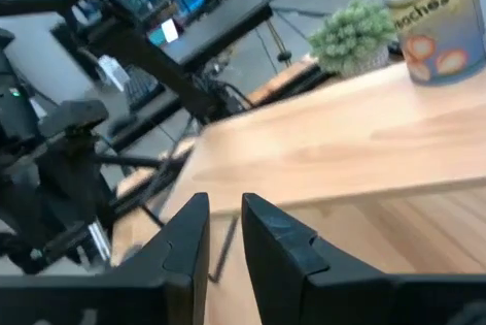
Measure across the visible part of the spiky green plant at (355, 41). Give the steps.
Physical size: about 10.3 cm
Opposite edges: (336, 13), (367, 58)
Size in the image = sqrt((367 - 336)^2 + (58 - 13)^2) = 55 px
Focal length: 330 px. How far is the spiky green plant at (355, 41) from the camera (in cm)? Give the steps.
Depth = focal length * physical size / size in the image = 330 * 10.3 / 55 = 61.8 cm
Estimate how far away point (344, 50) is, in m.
0.608
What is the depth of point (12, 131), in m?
0.278
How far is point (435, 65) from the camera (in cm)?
31.5
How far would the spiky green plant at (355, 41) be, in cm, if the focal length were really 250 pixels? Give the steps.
Depth = focal length * physical size / size in the image = 250 * 10.3 / 55 = 46.8 cm
